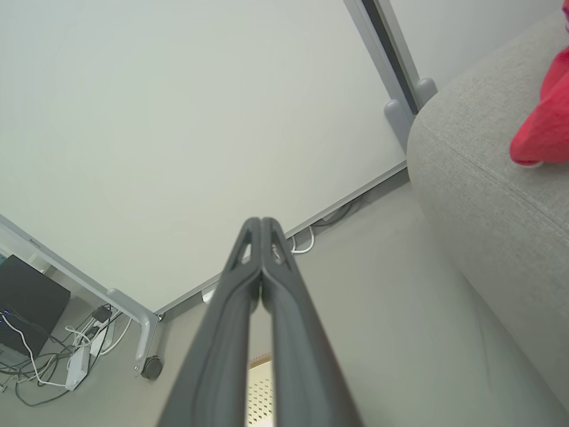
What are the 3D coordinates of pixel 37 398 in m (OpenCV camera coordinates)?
(-1.108, 0.832, 1.171)

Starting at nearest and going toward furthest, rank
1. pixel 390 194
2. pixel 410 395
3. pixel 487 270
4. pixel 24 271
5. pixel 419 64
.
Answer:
pixel 487 270 → pixel 410 395 → pixel 419 64 → pixel 390 194 → pixel 24 271

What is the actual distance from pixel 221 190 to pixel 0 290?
168.1cm

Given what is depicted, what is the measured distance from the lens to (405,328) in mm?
552

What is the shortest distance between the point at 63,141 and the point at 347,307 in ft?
2.43

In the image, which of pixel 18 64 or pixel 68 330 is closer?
pixel 18 64

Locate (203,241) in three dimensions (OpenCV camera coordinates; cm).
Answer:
(-23.3, 8.1, 81.4)

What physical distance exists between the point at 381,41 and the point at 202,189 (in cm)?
51.7

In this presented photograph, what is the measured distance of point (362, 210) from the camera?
0.84 metres

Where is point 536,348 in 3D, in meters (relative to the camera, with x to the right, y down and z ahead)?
(0.224, 0.120, 0.262)

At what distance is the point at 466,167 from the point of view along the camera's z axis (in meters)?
0.29

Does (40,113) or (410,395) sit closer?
(410,395)

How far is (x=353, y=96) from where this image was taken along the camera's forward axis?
0.65 m

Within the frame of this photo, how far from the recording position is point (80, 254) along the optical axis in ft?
2.58

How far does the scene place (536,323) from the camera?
0.788ft

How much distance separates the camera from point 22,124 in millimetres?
580

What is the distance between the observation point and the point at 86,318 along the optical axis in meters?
1.49

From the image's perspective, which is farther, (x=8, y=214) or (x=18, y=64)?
(x=8, y=214)

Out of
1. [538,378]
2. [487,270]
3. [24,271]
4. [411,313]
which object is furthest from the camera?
[24,271]

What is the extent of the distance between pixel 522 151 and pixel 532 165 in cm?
2.7

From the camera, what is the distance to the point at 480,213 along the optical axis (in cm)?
27.6

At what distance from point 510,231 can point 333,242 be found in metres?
0.58

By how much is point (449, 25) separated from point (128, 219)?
2.841ft
